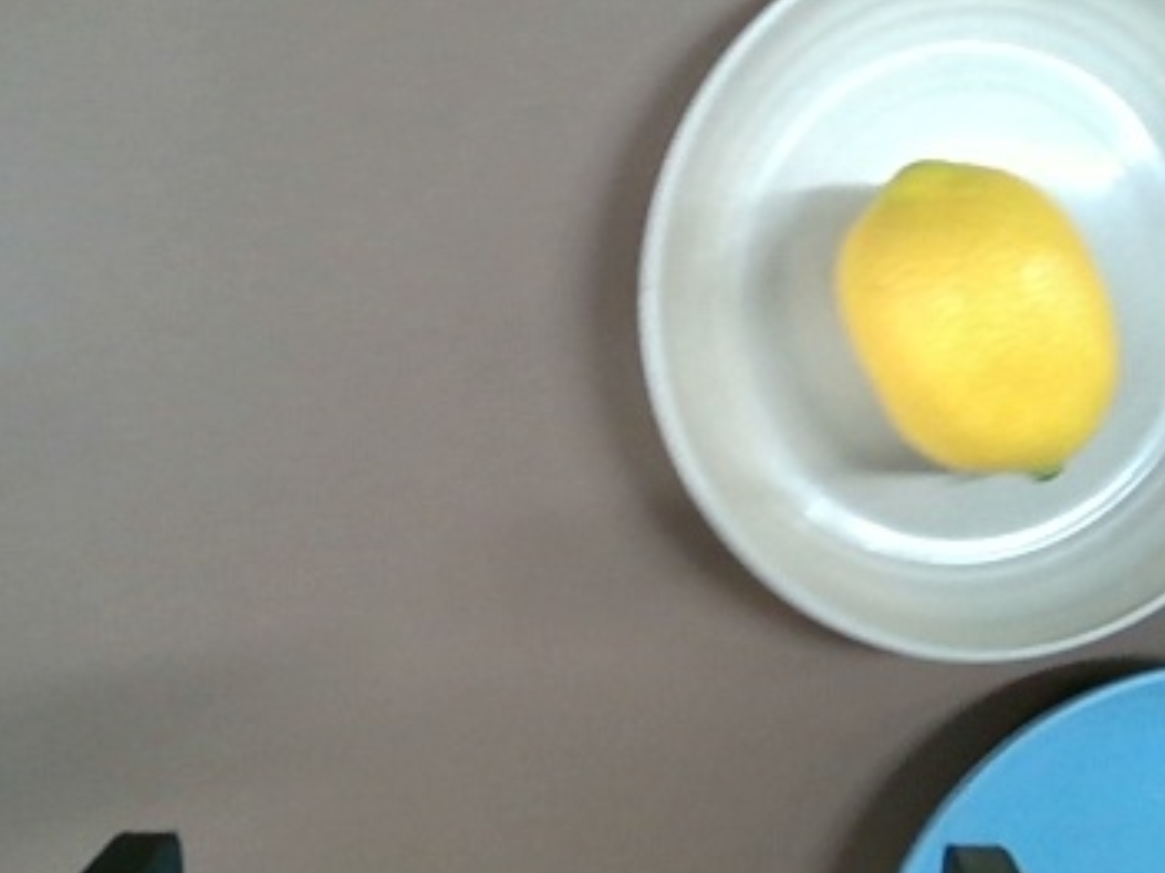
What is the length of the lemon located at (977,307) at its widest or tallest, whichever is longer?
The physical length of the lemon located at (977,307) comes to roughly 8.5 cm.
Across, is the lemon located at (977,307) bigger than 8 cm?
Nope.
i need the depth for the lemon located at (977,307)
Measured from the camera, the lemon located at (977,307) is 30.0 cm away.
